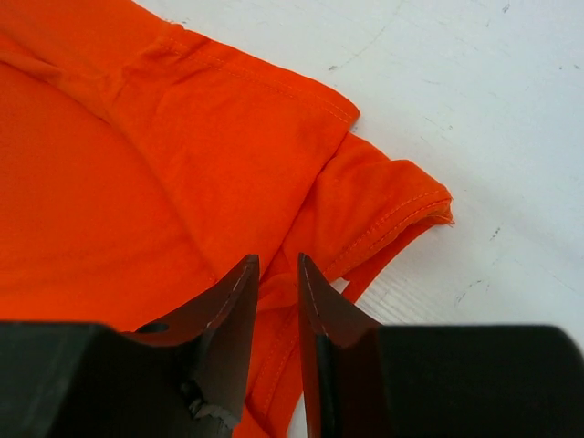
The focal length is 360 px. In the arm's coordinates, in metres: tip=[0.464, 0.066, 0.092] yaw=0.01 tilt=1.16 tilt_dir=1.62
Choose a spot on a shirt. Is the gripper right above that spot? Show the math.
Shirt: at (182, 164)
Going straight down, the gripper lands at: (289, 279)
Offset right in the image ≈ -0.072 m
Offset up in the image ≈ 0.076 m
Image right, in the arm's axes = (cos(yaw), sin(yaw)) = (cos(0.01), sin(0.01)) = (1.000, 0.010)
Image up, in the arm's axes = (-sin(yaw), cos(yaw)) = (-0.010, 1.000)
Move = offset right * image right + offset up * image up = -0.072 * (1.000, 0.010) + 0.076 * (-0.010, 1.000) = (-0.073, 0.075) m
Goal = tip + move = (0.464, 0.066) + (-0.073, 0.075) = (0.391, 0.141) m
Length of the move = sqrt((-0.073)^2 + 0.075^2) = 0.105 m
Lined up (within 0.02 m)? 0.105 >= 0.02, so no
